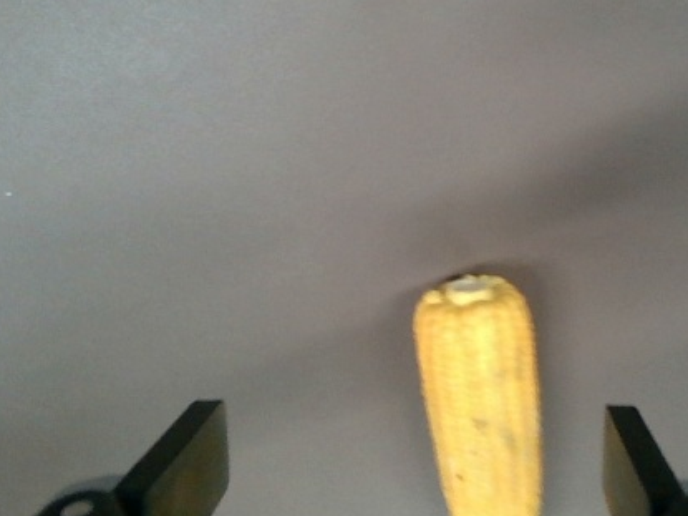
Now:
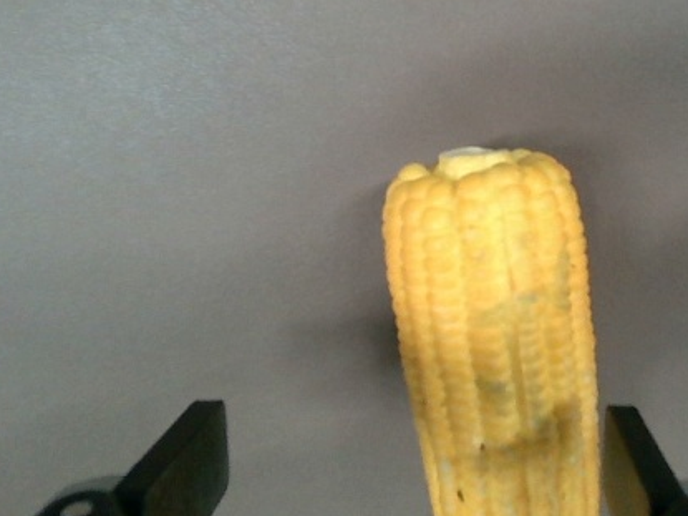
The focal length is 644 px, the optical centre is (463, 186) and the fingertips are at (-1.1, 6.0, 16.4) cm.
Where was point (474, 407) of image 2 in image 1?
[470, 432]
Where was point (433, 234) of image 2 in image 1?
[446, 341]
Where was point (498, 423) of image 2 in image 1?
[482, 440]
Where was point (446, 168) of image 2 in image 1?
[452, 297]
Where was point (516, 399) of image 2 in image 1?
[493, 429]
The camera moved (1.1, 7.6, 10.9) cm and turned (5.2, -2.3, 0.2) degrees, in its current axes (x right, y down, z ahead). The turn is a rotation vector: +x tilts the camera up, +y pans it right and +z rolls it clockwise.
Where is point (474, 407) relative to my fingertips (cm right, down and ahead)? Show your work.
Match in image 1: (470, 432)
Lens distortion: small
Corrected for the turn = (470, 432) rotated by (-5.2, 2.3, -0.2) degrees = (498, 502)
Disparity in y = 502 - 407 = 95 px
Pixels from centre = 502 - 186 = 316 px
Depth = (focal length * move down - pixels from centre * move ahead) / disparity = (644 * 7.6 - 316 * 10.9) / 95 = (4894.4 - 3444.4) / 95 = 1450 / 95 = 15.3 cm
Right of the camera = (x - centre x) * depth / focal length = (474 - 463) * 15.3 / 644 = 0.3 cm
Down from the camera = (y - centre y) * depth / focal length = (407 - 186) * 15.3 / 644 = 5.3 cm
Offset = (right, down, depth) - fingertips = (0.3, 5.3, 15.3) - (-1.1, 6.0, 16.4) = (1.4, -0.7, -1.1) cm
Between the fingers? yes
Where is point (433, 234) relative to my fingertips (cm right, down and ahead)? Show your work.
Match in image 1: (446, 341)
Lens distortion: small
Corrected for the turn = (446, 341) rotated by (-5.2, 2.3, -0.2) degrees = (472, 404)
Disparity in y = 404 - 234 = 170 px
Pixels from centre = 404 - 186 = 218 px
Depth = (focal length * move down - pixels from centre * move ahead) / disparity = (644 * 7.6 - 218 * 10.9) / 170 = (4894.4 - 2376.2) / 170 = 2518.2 / 170 = 14.8 cm
Right of the camera = (x - centre x) * depth / focal length = (433 - 463) * 14.8 / 644 = -0.7 cm
Down from the camera = (y - centre y) * depth / focal length = (234 - 186) * 14.8 / 644 = 1.1 cm
Offset = (right, down, depth) - fingertips = (-0.7, 1.1, 14.8) - (-1.1, 6.0, 16.4) = (0.4, -4.9, -1.6) cm
Between the fingers? no
